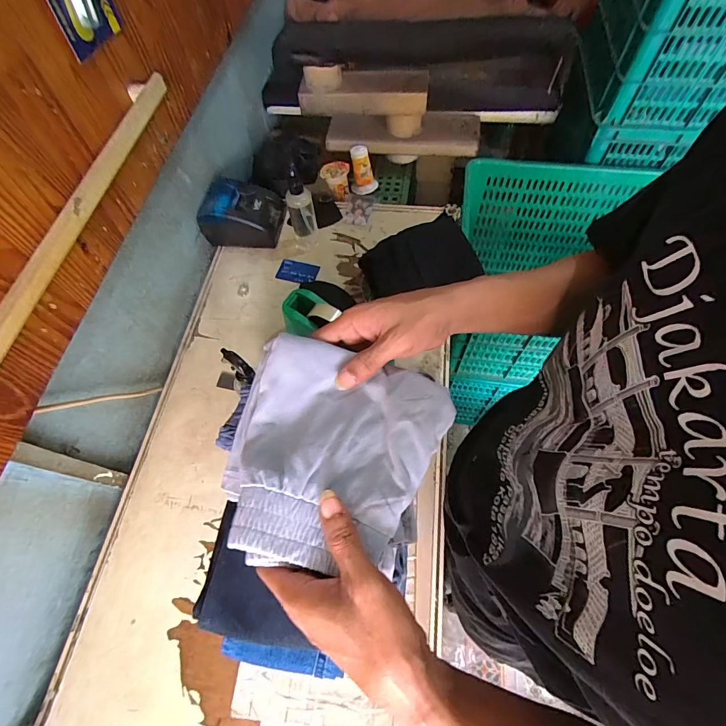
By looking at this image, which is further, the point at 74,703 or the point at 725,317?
the point at 74,703

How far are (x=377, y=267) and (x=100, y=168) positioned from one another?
1.466 ft

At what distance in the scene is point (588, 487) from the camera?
0.774ft

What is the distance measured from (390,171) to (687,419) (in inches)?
39.05

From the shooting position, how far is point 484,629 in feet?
1.49

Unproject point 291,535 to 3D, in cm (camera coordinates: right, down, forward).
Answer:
(-4.9, 11.9, 27.0)

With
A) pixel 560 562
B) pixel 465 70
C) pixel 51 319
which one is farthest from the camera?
pixel 465 70

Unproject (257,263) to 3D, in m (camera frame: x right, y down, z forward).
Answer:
(-0.225, -0.212, 0.836)

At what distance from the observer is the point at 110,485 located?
0.61 metres

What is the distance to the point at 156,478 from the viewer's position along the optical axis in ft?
2.04

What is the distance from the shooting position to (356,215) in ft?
2.87

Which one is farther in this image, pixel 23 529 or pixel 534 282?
pixel 23 529

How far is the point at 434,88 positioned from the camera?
3.295 ft

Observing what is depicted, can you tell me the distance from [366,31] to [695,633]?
1013mm

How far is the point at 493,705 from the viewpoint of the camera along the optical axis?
25.1 centimetres

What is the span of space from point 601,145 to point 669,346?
924mm

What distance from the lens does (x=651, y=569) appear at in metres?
0.18

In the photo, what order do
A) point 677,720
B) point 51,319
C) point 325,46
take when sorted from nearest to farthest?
point 677,720 → point 51,319 → point 325,46

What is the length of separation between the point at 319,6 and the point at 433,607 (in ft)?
5.29

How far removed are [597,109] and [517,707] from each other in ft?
3.56

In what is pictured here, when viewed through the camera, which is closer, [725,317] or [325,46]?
[725,317]

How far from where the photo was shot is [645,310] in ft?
0.75

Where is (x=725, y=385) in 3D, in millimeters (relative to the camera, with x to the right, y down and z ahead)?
(163, 10, 177)
